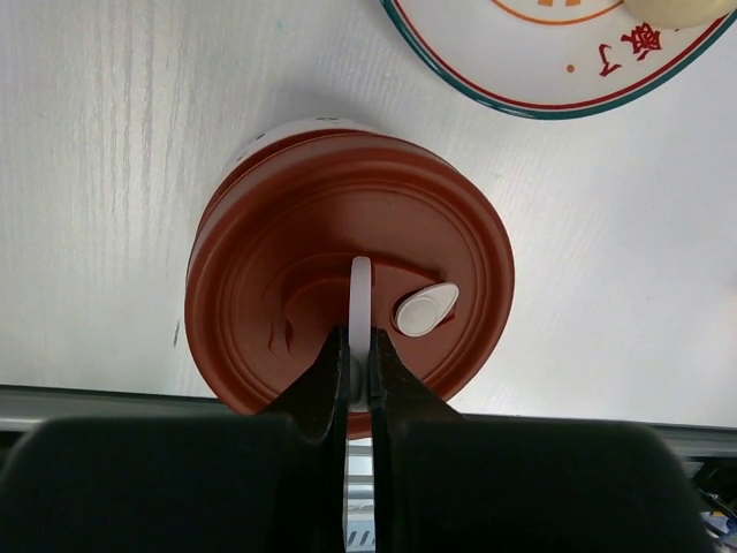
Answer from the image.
Input: Can you tell how far the surface at 332,207 is from the camera? Roughly is fine. Write numbers in words.
Output: One hundred thirty-one millimetres
Input: How much further away from here is the surface at 711,479 than the surface at 124,393? Roughly is fine. Write numbers in words.
Output: One hundred eighty-eight millimetres
Input: Depth of the surface at 127,350 minus depth of the surface at 7,273? Roughly is fine. Write numbers in words.
Output: Thirty-two millimetres
Input: What is the depth value of the surface at 120,308? Roughly is fine. Write numbers in words.
Output: Two hundred twenty millimetres
Input: Is the surface at 154,121 more than 300 millimetres from where the picture was taken?
Output: No
